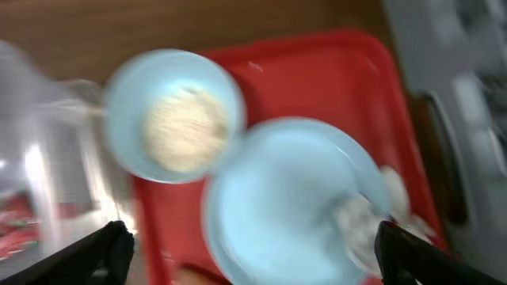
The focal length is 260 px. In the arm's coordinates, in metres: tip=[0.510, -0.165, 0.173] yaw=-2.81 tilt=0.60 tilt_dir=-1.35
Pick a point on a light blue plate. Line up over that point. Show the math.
Light blue plate: at (299, 165)
Going straight down, the gripper lands at: (239, 198)
Error right in the image ≈ 0.064 m
Error up in the image ≈ 0.034 m
Image right, in the arm's axes = (cos(yaw), sin(yaw)) = (cos(-2.81), sin(-2.81)) = (-0.946, -0.326)
Image up, in the arm's axes = (-sin(yaw), cos(yaw)) = (0.326, -0.946)
Move = error right × image right + error up × image up = 0.064 × (-0.946, -0.326) + 0.034 × (0.326, -0.946) = (-0.049, -0.053) m
Target = tip + move = (0.510, -0.165) + (-0.049, -0.053) = (0.461, -0.218) m
Length of the move = √((-0.049)² + (-0.053)²) = 0.072 m
Lined up before the move (within 0.02 m)? 0.072 ≥ 0.02, so no
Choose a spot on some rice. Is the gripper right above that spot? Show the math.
Rice: at (185, 123)
Going straight down, the gripper lands at: (239, 198)
Error right in the image ≈ -0.057 m
Error up in the image ≈ 0.075 m
Image right, in the arm's axes = (cos(yaw), sin(yaw)) = (cos(-2.81), sin(-2.81)) = (-0.946, -0.326)
Image up, in the arm's axes = (-sin(yaw), cos(yaw)) = (0.326, -0.946)
Move = error right × image right + error up × image up = -0.057 × (-0.946, -0.326) + 0.075 × (0.326, -0.946) = (0.078, -0.052) m
Target = tip + move = (0.510, -0.165) + (0.078, -0.052) = (0.588, -0.217) m
Length of the move = √(0.078² + (-0.052)²) = 0.094 m
Lined up (within 0.02 m)? 0.094 ≥ 0.02, so no
